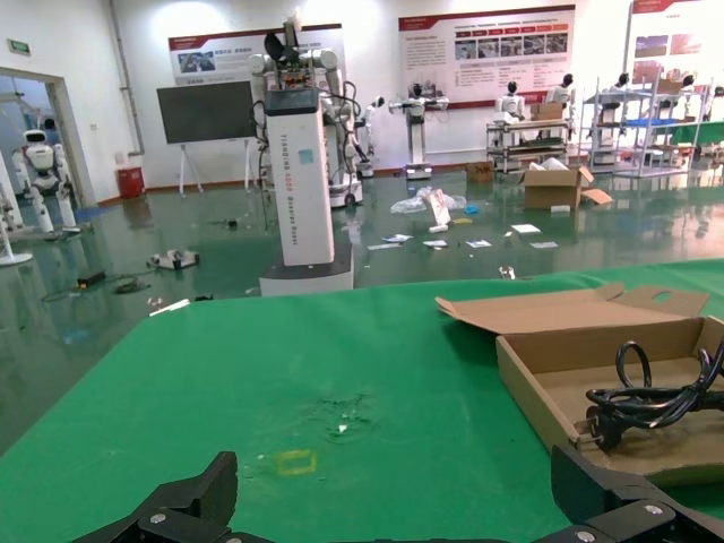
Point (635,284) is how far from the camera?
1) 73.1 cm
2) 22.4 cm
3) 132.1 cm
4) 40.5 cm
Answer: 1
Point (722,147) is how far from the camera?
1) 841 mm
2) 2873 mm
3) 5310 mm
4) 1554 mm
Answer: 3
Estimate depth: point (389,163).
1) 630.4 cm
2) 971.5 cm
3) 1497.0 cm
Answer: 1
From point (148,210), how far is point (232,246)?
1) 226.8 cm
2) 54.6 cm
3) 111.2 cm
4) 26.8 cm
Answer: 1
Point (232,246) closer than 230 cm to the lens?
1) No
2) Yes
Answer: 1
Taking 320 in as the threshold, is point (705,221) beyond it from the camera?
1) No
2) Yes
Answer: 1
